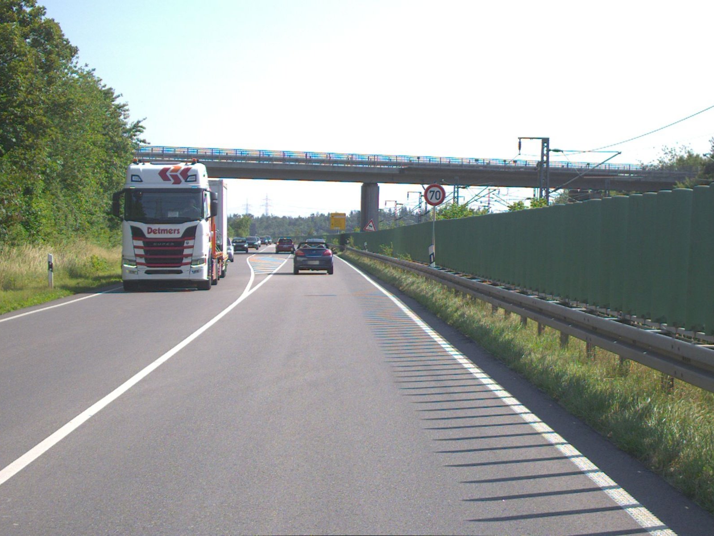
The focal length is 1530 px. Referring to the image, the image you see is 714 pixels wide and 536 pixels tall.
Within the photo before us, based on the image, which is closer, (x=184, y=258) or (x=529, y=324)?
(x=529, y=324)

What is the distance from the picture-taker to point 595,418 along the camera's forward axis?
1296 cm

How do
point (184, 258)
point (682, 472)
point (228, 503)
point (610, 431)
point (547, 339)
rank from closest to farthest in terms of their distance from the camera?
point (228, 503) → point (682, 472) → point (610, 431) → point (547, 339) → point (184, 258)

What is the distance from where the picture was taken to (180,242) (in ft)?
145

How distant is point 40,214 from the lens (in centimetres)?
5658

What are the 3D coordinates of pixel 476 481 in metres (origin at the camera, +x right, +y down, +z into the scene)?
(0.75, 1.33, 9.62)

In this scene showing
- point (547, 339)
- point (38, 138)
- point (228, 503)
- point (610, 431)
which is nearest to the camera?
point (228, 503)

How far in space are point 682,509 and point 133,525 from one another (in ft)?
10.1

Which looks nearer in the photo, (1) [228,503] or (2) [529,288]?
(1) [228,503]

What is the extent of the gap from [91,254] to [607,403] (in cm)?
5186

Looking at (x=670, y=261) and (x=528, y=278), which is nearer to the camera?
(x=670, y=261)

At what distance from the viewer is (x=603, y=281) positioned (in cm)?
1729

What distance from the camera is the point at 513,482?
9531 mm

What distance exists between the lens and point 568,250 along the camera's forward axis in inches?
783

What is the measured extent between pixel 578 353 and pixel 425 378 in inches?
109

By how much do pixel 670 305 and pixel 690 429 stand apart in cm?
285

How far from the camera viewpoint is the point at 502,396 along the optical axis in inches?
581

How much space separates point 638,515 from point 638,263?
718 centimetres

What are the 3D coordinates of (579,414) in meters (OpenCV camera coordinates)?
(1.93, 1.26, 13.31)

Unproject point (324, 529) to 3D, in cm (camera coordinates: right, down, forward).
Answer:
(-17, 136, 801)

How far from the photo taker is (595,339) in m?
15.9

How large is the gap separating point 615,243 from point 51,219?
42.3 m

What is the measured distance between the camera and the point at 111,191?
7868cm
